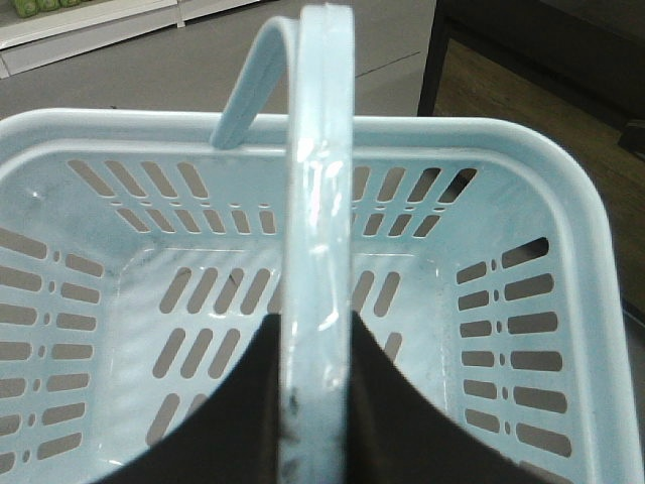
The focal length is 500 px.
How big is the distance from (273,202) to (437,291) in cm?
12.8

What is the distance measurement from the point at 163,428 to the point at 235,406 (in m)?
0.260

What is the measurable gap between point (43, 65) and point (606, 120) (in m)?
2.355

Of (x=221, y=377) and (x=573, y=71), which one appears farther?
(x=573, y=71)

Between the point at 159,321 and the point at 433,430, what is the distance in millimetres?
283

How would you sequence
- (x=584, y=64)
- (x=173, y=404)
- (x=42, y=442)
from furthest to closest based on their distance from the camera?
1. (x=584, y=64)
2. (x=173, y=404)
3. (x=42, y=442)

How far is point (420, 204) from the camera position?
273 millimetres

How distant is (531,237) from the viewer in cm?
23.2

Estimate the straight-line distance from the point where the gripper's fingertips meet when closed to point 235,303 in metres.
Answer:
0.221

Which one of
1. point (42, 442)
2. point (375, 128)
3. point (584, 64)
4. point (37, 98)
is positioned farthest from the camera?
point (37, 98)

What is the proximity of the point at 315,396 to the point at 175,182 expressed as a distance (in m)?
0.198

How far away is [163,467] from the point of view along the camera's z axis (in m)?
0.064

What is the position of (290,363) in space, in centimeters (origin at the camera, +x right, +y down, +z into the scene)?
(-0.3, 2.7, 9.4)

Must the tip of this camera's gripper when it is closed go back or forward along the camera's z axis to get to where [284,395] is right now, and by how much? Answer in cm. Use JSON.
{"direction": "back", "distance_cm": 2.8}

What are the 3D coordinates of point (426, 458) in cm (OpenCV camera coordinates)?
(1.5, 3.1, 6.6)

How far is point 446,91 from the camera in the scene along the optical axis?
1.524m

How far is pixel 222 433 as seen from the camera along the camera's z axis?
7.3cm

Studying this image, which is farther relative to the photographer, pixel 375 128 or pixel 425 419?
pixel 375 128

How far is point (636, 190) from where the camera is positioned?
1.133 meters

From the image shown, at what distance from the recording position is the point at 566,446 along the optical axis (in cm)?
20.9

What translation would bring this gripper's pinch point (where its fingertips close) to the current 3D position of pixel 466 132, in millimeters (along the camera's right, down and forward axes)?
(67, -68, 93)

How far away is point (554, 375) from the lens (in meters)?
0.213

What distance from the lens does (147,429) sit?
309 millimetres

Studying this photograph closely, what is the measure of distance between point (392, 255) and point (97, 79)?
2.313 meters

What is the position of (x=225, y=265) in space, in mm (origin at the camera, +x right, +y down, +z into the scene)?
(-58, 31, 342)

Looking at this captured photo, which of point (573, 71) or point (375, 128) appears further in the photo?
point (573, 71)

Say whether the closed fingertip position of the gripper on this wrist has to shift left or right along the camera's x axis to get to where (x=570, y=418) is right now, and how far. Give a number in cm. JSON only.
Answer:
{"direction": "right", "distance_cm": 10.4}
